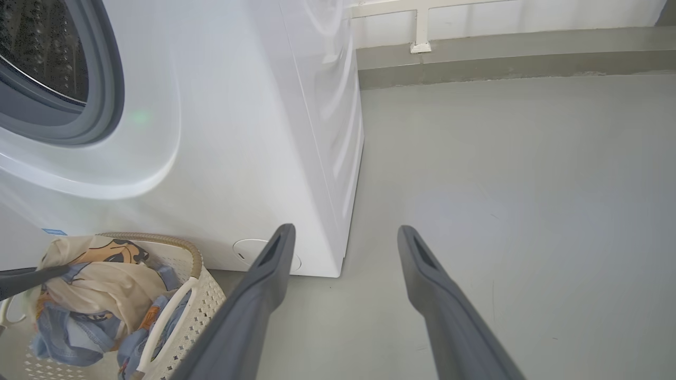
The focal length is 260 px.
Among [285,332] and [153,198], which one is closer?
[153,198]

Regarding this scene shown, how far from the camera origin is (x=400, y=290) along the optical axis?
0.408 metres

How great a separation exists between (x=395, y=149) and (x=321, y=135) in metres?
0.394

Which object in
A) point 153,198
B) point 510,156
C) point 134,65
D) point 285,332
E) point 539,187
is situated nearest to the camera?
point 134,65

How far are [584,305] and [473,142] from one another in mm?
393

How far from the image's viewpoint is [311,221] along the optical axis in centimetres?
30.8

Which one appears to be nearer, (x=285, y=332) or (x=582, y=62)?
(x=285, y=332)

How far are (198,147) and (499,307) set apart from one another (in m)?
0.442

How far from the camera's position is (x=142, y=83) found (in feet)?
0.748

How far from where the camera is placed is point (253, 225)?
332 mm

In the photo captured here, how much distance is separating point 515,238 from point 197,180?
0.494m

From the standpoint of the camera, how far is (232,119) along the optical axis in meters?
0.218

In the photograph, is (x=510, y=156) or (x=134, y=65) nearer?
(x=134, y=65)

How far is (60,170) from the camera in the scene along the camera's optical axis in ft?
1.117

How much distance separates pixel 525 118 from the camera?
65.5 cm

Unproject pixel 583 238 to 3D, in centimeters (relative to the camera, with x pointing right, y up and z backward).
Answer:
(40.8, -8.5, -41.3)

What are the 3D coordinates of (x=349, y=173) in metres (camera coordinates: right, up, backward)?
(0.021, 0.027, -0.487)

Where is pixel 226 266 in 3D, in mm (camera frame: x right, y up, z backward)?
(-195, -138, -446)

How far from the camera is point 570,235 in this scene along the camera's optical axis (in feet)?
1.380

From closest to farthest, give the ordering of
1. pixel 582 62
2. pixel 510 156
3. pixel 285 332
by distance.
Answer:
pixel 285 332, pixel 510 156, pixel 582 62

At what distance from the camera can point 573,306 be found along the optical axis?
1.141 ft

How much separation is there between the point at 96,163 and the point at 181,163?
0.513 feet

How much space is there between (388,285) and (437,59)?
738 millimetres
